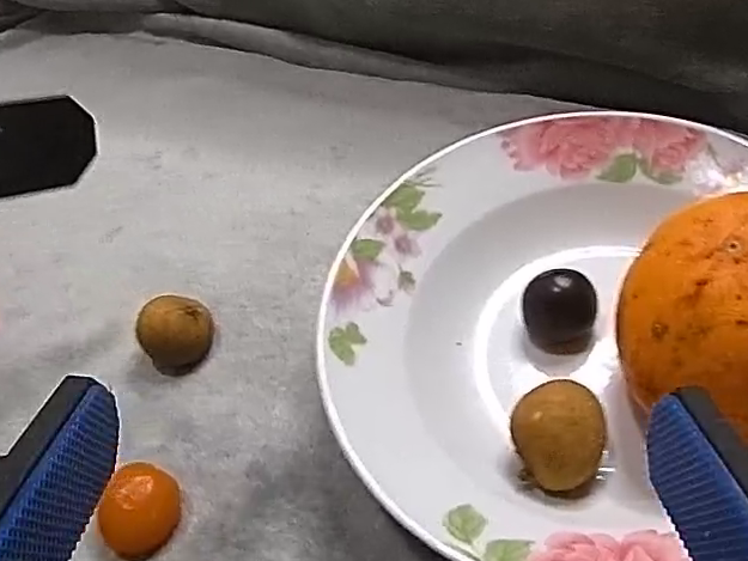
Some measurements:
Q: Which vertical edge of the frame is the closest one to the dark plum, left or right?
A: right
Q: Which side of the frame should the arm head for if it wants to touch the dark plum: left or right?
A: right
Q: Which side edge of the image is the brown longan close to, right or left?
A: right
Q: Suppose someone pokes the brown longan so it slides left in the picture; does it go away from the centre or toward the centre of the frame?
A: toward the centre
